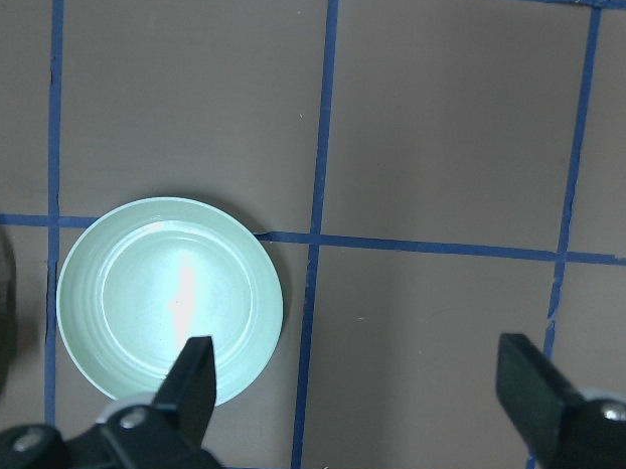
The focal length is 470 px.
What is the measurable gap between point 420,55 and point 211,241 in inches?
9.97

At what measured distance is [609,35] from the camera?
16.83 inches

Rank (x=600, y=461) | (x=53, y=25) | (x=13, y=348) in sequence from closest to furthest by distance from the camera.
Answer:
1. (x=600, y=461)
2. (x=53, y=25)
3. (x=13, y=348)

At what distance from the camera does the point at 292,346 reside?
45.3 cm

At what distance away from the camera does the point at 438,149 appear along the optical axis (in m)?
0.435

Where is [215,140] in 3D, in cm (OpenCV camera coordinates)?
(-8.8, -8.5, 42.8)

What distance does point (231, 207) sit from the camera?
43.6cm

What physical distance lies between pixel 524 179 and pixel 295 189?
0.217 metres

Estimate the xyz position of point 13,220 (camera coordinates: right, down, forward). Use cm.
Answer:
(-27.3, -1.2, 43.1)

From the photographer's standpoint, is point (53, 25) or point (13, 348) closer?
point (53, 25)

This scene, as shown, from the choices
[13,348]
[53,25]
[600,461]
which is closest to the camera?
[600,461]

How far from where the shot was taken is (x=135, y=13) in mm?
412

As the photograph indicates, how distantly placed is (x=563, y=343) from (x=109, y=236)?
443 mm

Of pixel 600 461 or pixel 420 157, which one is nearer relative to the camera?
pixel 600 461

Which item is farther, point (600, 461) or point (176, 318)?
point (176, 318)

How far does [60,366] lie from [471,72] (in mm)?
472

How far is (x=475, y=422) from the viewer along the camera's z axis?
1.533 feet

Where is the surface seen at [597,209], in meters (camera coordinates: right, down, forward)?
(0.273, -0.024, 0.446)

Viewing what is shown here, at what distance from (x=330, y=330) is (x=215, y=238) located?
0.140 meters

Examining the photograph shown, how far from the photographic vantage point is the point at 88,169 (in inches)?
16.84

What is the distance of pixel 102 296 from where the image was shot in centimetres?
43.5

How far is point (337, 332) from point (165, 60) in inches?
11.59

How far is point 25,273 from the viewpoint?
1.436 ft
